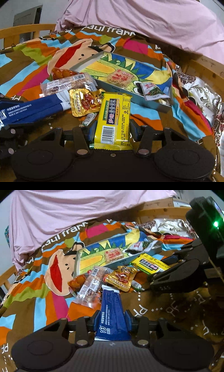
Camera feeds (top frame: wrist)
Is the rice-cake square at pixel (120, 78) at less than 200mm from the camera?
No
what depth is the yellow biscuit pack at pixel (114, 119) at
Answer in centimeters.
13.2cm
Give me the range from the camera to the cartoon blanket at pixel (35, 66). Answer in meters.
0.293m
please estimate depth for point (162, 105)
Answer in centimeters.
25.5cm
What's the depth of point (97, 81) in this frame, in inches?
11.8in
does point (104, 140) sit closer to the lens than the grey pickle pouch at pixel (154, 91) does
Yes
